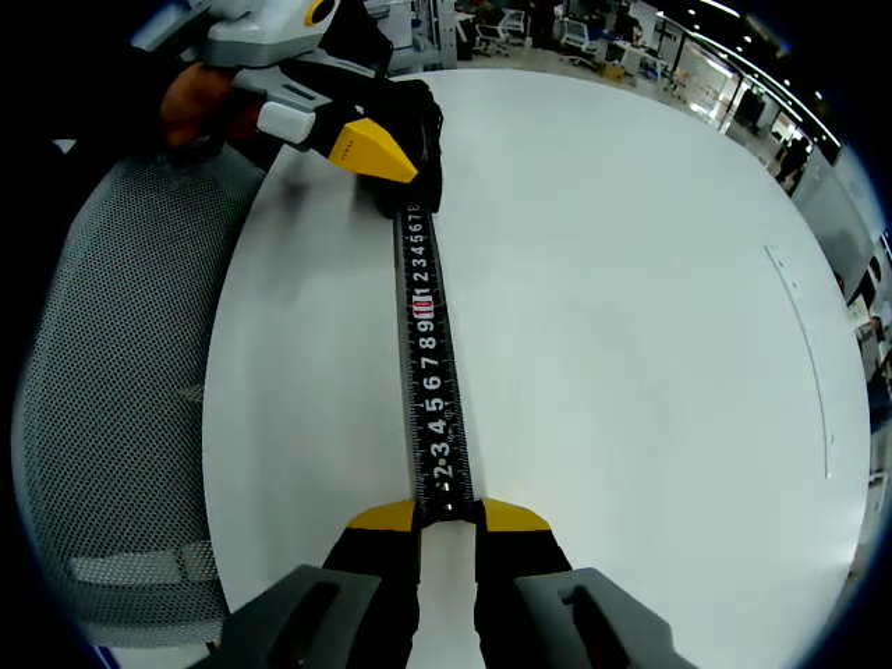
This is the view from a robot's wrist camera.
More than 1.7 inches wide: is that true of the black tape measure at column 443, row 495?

no

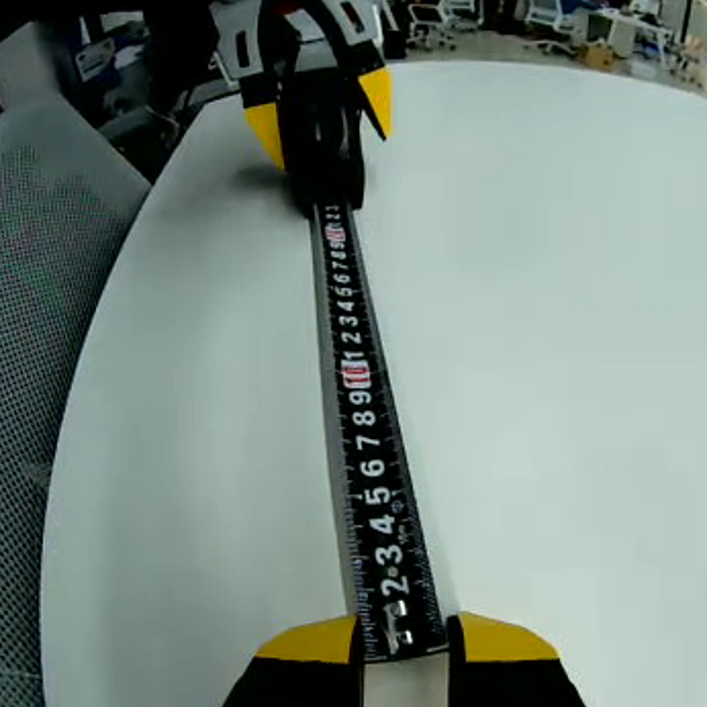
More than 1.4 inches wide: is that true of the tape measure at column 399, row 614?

no

